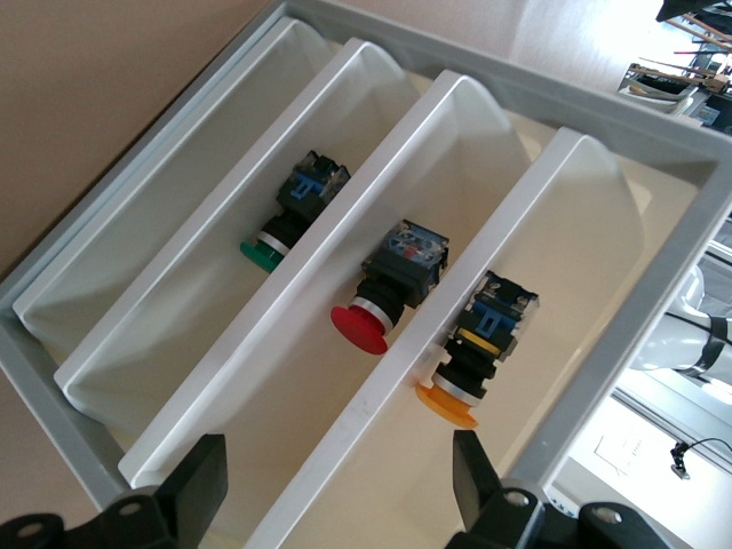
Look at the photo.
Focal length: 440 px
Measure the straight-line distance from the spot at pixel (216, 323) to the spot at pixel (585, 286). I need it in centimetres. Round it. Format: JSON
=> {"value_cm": 24}
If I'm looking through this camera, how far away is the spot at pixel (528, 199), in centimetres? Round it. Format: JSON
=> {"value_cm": 21}
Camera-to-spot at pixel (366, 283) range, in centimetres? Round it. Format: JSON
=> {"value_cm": 26}
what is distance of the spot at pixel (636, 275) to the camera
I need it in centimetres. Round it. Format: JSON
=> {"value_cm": 18}
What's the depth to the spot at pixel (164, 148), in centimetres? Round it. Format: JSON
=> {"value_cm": 27}
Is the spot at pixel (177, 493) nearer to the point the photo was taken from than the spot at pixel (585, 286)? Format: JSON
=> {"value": true}
